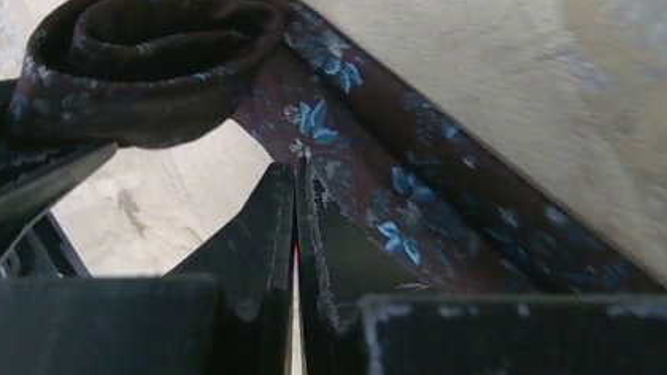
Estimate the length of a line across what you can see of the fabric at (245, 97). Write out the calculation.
Actual size ≈ 12.7 cm
Edge pixels: (42, 24), (571, 214)
Size in the image = √((571 − 42)² + (214 − 24)²) = 562 px
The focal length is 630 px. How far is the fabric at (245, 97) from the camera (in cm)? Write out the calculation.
Distance from the camera = focal length × actual size / size in the image = 630 × 12.7 / 562 = 14.2 cm
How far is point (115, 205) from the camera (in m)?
0.29
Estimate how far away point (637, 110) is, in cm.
12.5
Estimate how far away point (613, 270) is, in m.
0.13
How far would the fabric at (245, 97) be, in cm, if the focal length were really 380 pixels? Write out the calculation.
Distance from the camera = focal length × actual size / size in the image = 380 × 12.7 / 562 = 8.6 cm
